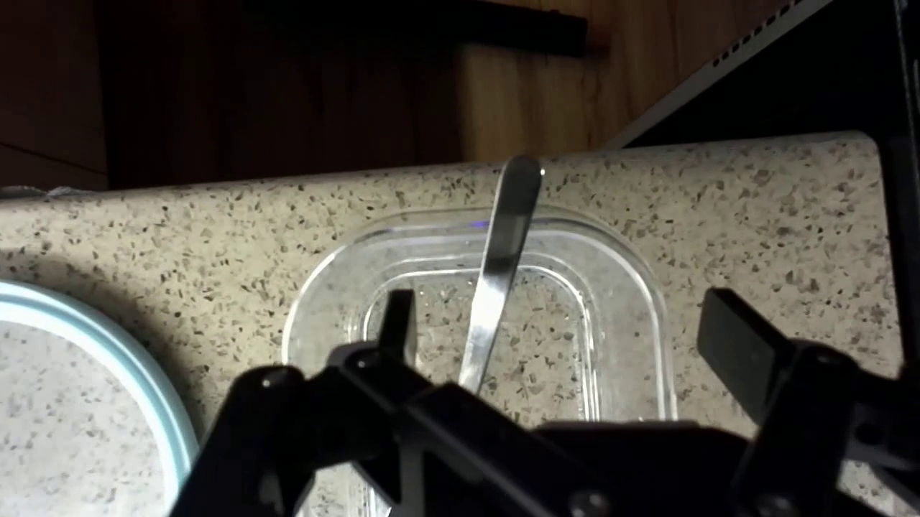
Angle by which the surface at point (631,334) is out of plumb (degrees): 90
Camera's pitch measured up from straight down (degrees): 3
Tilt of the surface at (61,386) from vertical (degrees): 89
